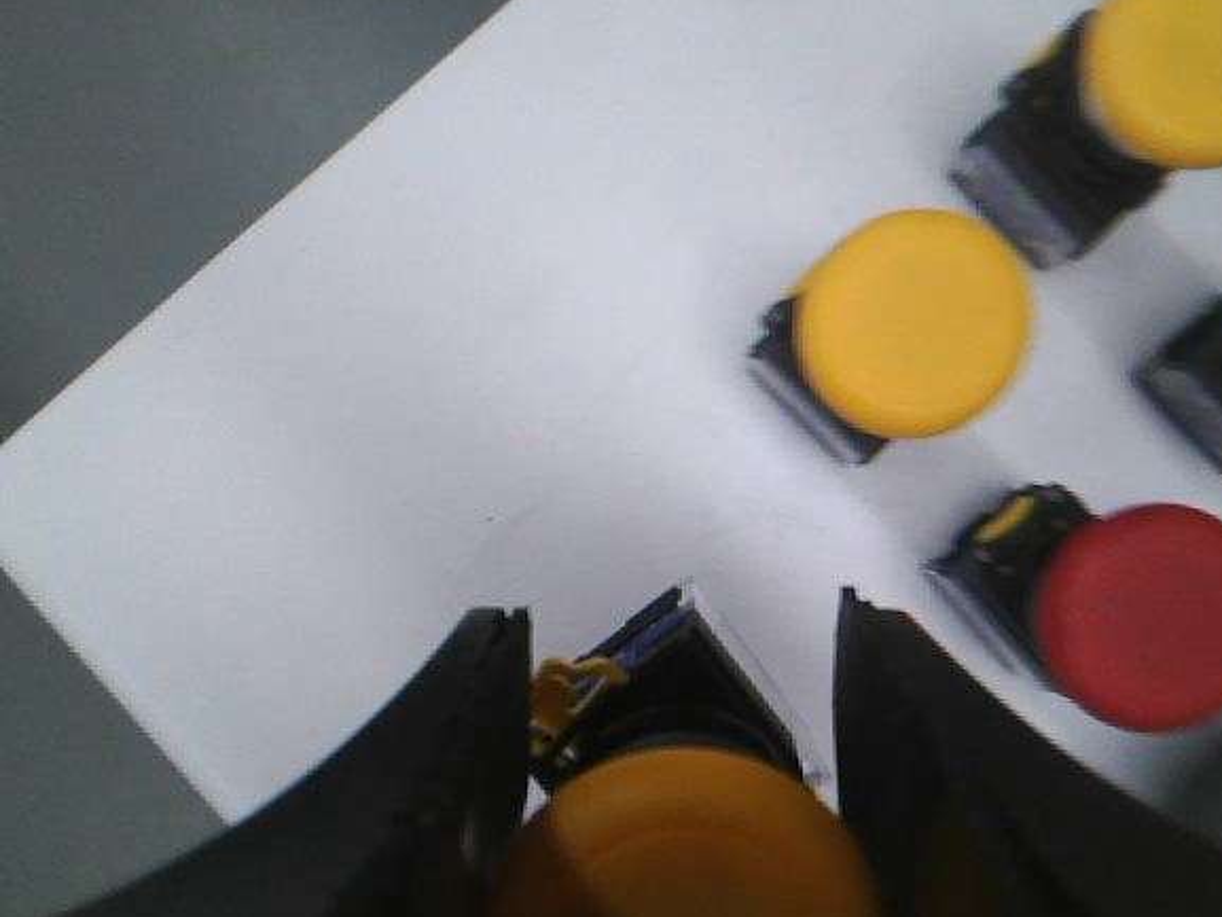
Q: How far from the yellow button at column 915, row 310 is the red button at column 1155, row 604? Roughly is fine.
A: 6 cm
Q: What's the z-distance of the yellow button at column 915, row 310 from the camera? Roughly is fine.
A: 17 cm
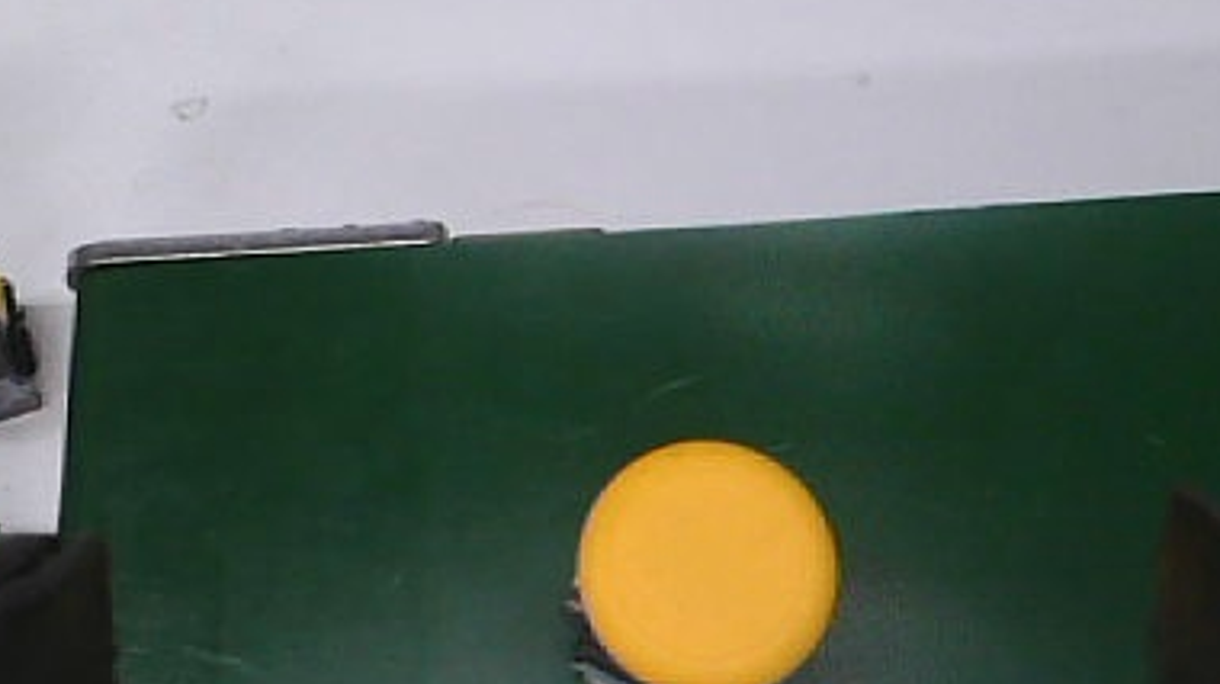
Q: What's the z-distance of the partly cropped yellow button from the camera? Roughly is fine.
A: 23 cm
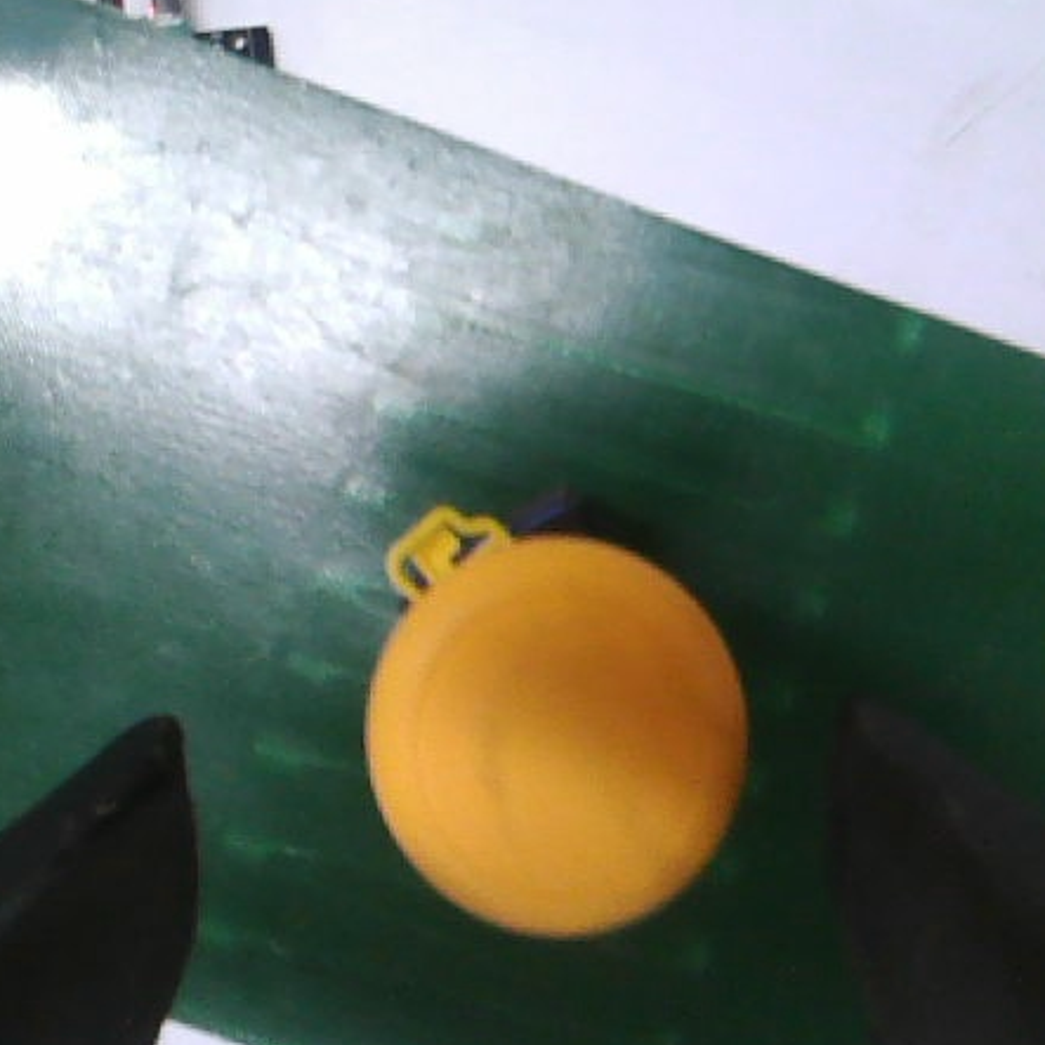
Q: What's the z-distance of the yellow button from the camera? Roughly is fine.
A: 12 cm
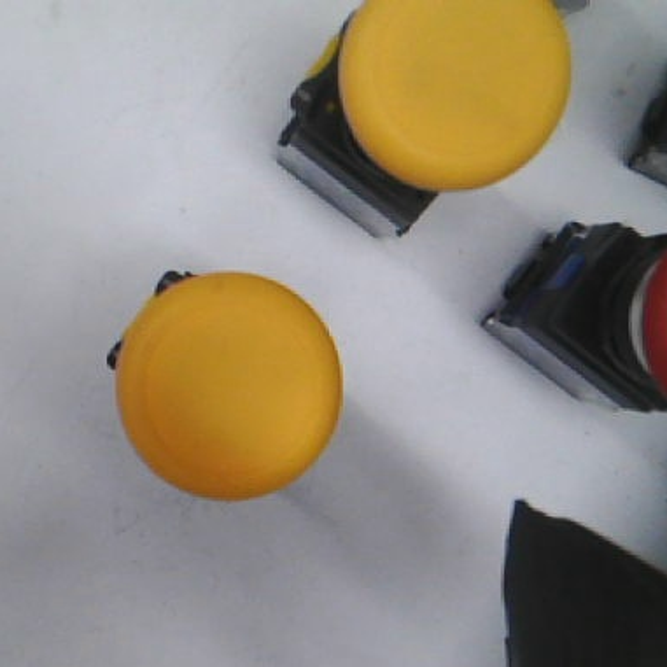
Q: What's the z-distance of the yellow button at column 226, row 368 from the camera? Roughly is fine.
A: 14 cm
